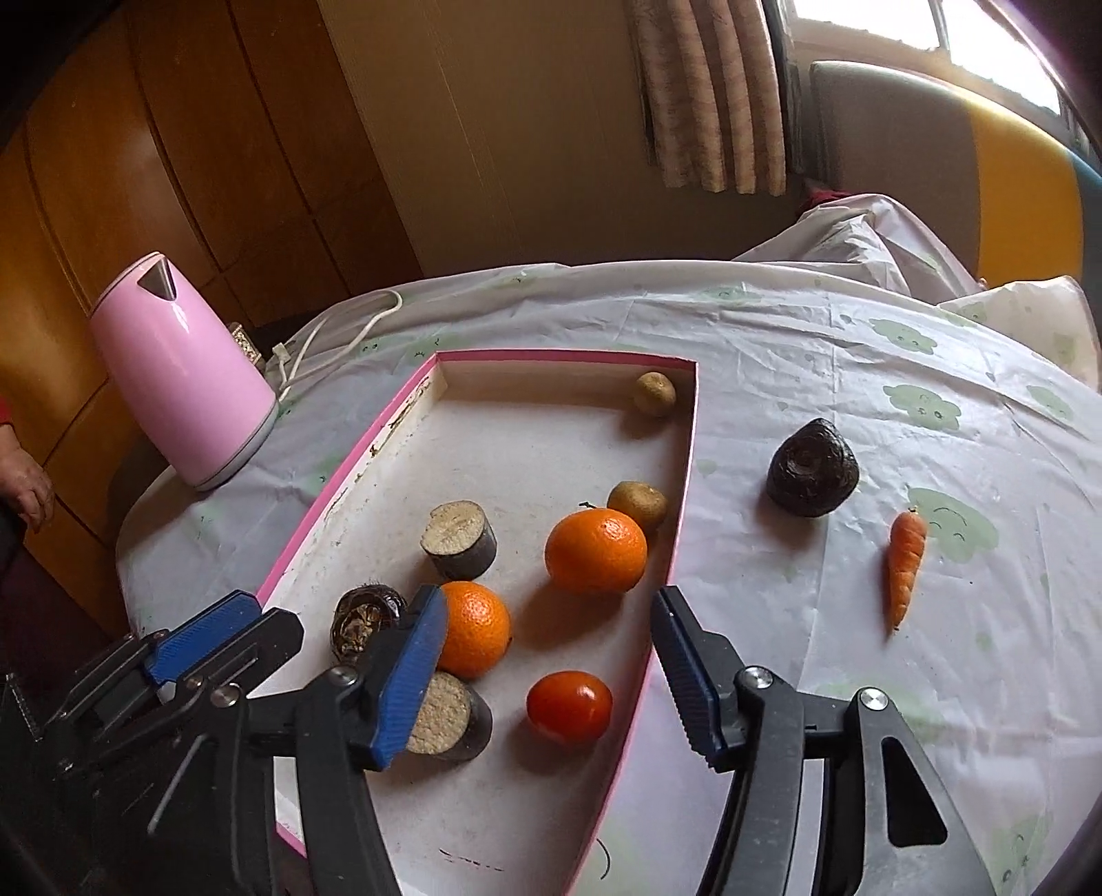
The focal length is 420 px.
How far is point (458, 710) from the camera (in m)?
0.132
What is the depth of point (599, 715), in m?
0.128
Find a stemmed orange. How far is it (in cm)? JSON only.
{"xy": [598, 551], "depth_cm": 15.7}
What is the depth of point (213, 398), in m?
0.301
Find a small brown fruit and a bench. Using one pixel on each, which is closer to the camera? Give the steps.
Small brown fruit: at (638, 504), depth ≈ 18.0 cm
Bench: at (827, 384), depth ≈ 23.5 cm
Comparison: 18.0 < 23.5
Closer to the camera: small brown fruit
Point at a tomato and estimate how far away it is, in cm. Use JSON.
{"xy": [569, 708], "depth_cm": 12.9}
